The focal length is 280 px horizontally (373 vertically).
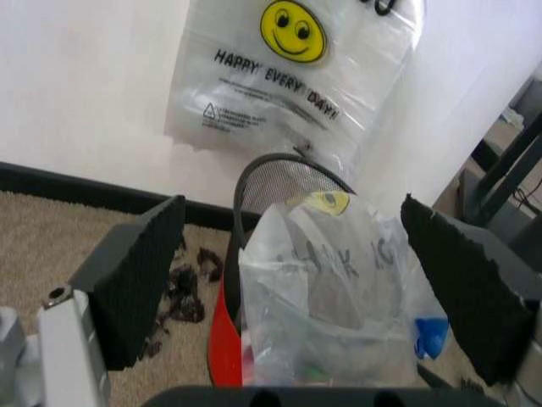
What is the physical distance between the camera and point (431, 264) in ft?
0.346

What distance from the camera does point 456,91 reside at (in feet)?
1.827

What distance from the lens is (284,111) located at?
473 millimetres

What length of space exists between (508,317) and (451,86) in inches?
23.47

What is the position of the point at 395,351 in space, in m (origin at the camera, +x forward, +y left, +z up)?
(0.301, -0.138, -0.119)

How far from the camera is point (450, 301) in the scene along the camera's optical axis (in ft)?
0.316

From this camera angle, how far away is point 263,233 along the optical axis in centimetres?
28.9

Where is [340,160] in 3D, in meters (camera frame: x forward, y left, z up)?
(0.467, -0.120, 0.058)

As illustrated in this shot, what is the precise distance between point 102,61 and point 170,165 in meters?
0.175

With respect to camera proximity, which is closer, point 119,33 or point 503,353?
point 503,353

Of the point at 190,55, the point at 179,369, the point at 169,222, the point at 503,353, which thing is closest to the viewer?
the point at 503,353

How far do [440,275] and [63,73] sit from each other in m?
0.533

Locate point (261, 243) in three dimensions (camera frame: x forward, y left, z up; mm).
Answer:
(282, 9, -29)

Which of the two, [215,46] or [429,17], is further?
[429,17]

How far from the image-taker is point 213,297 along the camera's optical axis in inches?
21.69

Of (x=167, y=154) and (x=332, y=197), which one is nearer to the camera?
(x=332, y=197)

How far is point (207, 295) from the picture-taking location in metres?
0.549

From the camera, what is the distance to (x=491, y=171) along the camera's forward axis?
3.640 ft

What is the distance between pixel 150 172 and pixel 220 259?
0.199m

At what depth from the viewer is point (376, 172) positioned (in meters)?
0.644

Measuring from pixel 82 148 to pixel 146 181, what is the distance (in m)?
0.116

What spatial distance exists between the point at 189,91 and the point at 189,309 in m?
0.300

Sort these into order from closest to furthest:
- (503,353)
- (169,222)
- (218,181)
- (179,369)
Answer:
(503,353) → (169,222) → (179,369) → (218,181)
